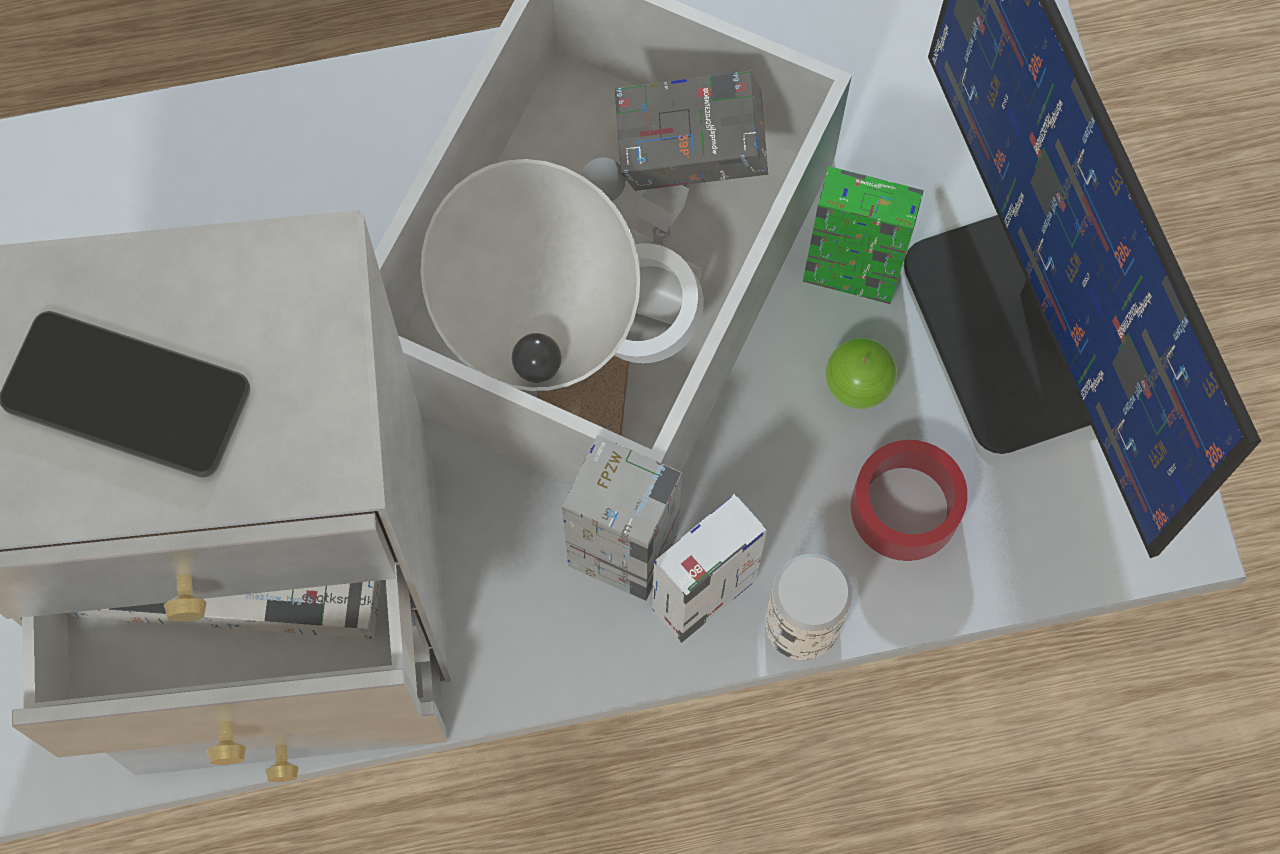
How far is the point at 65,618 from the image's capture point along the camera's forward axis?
160.1 cm

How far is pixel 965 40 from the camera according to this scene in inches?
73.35

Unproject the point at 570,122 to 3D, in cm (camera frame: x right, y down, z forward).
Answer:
(-6.6, -29.1, 204.2)

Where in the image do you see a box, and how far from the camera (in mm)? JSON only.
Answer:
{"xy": [621, 516], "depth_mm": 1724}

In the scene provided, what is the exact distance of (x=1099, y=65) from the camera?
114.24 inches

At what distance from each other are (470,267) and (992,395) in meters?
0.49

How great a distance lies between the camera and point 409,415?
1.68m

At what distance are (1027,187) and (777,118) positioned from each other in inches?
10.61

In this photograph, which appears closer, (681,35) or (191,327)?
(191,327)

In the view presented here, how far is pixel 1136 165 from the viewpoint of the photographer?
2.85 m

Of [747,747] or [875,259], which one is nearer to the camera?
[875,259]

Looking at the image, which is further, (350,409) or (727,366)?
(727,366)

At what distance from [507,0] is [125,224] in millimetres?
1045

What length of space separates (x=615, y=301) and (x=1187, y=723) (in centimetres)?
114.5

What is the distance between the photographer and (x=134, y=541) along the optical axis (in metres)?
1.36

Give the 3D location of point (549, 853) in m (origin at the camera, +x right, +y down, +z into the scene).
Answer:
(-0.109, 0.511, 2.561)

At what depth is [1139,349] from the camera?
1693 mm

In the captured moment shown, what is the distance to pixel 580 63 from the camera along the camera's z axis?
206.3 centimetres
